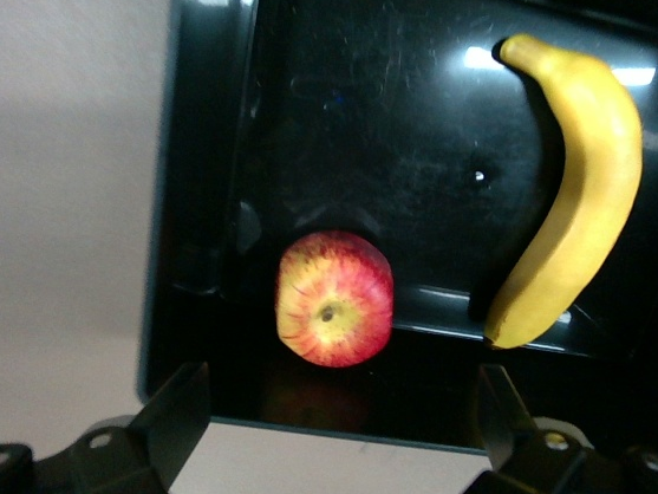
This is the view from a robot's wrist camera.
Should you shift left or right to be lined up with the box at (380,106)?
right
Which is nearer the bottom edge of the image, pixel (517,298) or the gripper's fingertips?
the gripper's fingertips
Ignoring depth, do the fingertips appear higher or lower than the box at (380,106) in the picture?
lower
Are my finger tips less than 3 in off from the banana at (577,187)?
no
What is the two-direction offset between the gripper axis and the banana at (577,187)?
5.1 in right and 2.8 in up
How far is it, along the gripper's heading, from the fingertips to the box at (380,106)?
around 4.7 in
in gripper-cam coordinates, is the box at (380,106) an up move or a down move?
up
